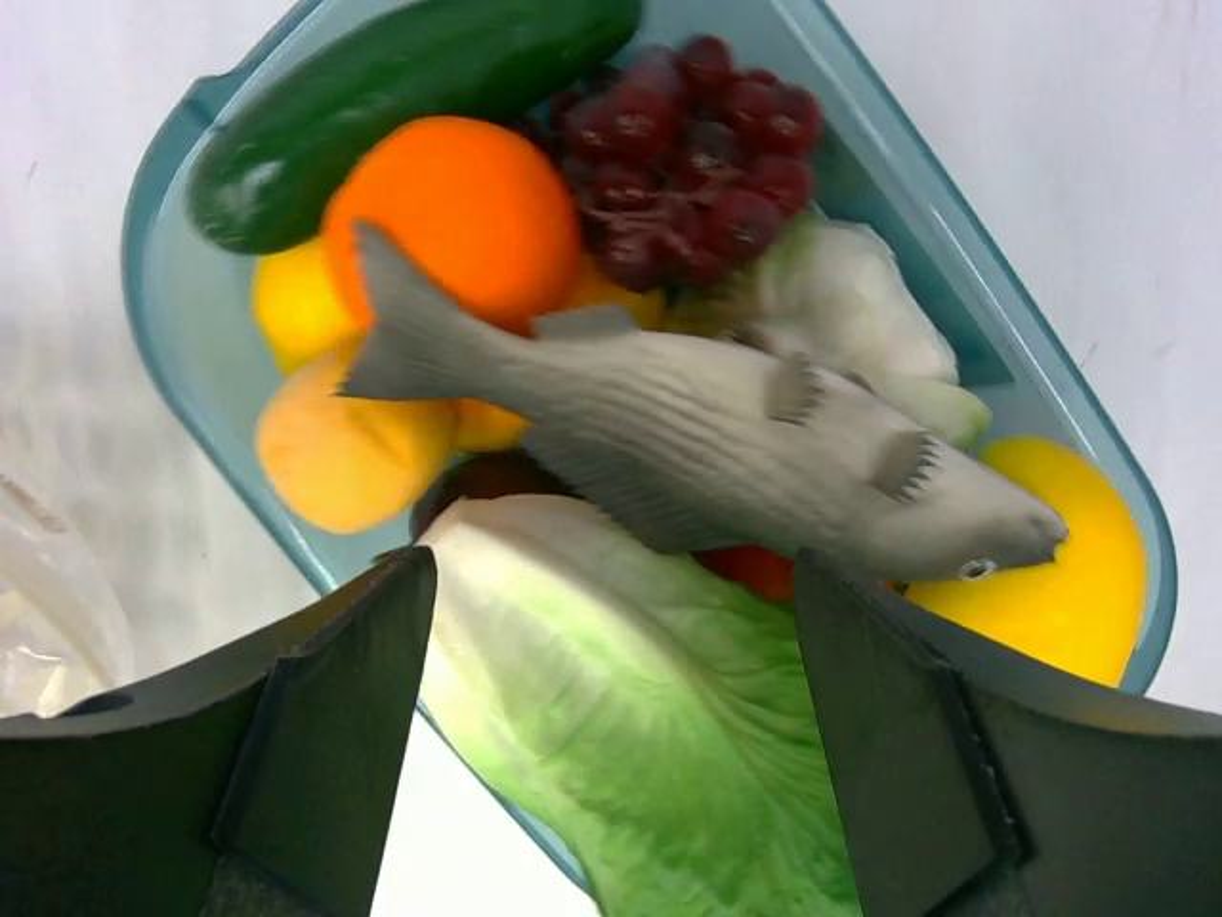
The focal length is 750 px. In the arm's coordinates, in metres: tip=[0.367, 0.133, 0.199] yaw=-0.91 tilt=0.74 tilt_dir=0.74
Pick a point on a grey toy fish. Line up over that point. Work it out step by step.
Grey toy fish: at (711, 444)
Where the gripper would land: (631, 496)
Gap right in the image ≈ 0.023 m
Gap up in the image ≈ 0.018 m
Image right, in the arm's axes = (cos(yaw), sin(yaw)) = (cos(-0.91), sin(-0.91)) = (0.614, -0.790)
Image up, in the arm's axes = (-sin(yaw), cos(yaw)) = (0.790, 0.614)
Move = gap right · image right + gap up · image up = 0.023 · (0.614, -0.790) + 0.018 · (0.790, 0.614) = (0.028, -0.007) m
Target = tip + move = (0.367, 0.133) + (0.028, -0.007) = (0.395, 0.126) m
Length of the move = √(0.028² + (-0.007)²) = 0.029 m
Lined up before moving (within 0.02 m)? 0.029 ≥ 0.02, so no
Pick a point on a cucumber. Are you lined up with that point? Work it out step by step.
Cucumber: at (478, 58)
Where the gripper would land: (631, 496)
Gap right in the image ≈ -0.050 m
Gap up in the image ≈ 0.138 m
Image right, in the arm's axes = (cos(yaw), sin(yaw)) = (cos(-0.91), sin(-0.91)) = (0.614, -0.790)
Image up, in the arm's axes = (-sin(yaw), cos(yaw)) = (0.790, 0.614)
Move = gap right · image right + gap up · image up = -0.050 · (0.614, -0.790) + 0.138 · (0.790, 0.614) = (0.078, 0.124) m
Target = tip + move = (0.367, 0.133) + (0.078, 0.124) = (0.445, 0.257) m
Length of the move = √(0.078² + 0.124²) = 0.146 m
Lined up (within 0.02 m)? 0.146 ≥ 0.02, so no
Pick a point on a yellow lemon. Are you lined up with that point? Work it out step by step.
Yellow lemon: at (302, 319)
Where the gripper would land: (631, 496)
Gap right in the image ≈ -0.119 m
Gap up in the image ≈ 0.056 m
Image right, in the arm's axes = (cos(yaw), sin(yaw)) = (cos(-0.91), sin(-0.91)) = (0.614, -0.790)
Image up, in the arm's axes = (-sin(yaw), cos(yaw)) = (0.790, 0.614)
Move = gap right · image right + gap up · image up = -0.119 · (0.614, -0.790) + 0.056 · (0.790, 0.614) = (-0.029, 0.128) m
Target = tip + move = (0.367, 0.133) + (-0.029, 0.128) = (0.338, 0.261) m
Length of the move = √((-0.029)² + 0.128²) = 0.131 m
Lined up (within 0.02 m)? 0.131 ≥ 0.02, so no
